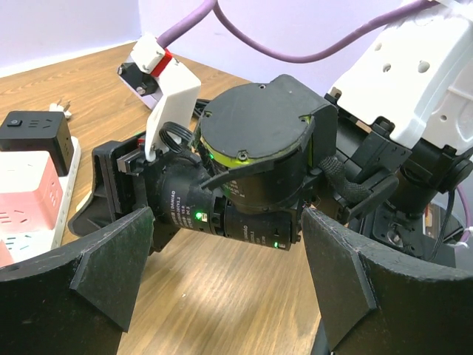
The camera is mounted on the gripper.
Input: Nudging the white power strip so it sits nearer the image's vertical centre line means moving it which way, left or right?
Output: right
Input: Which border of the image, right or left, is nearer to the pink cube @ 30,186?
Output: left
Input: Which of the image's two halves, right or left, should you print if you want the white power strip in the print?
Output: left
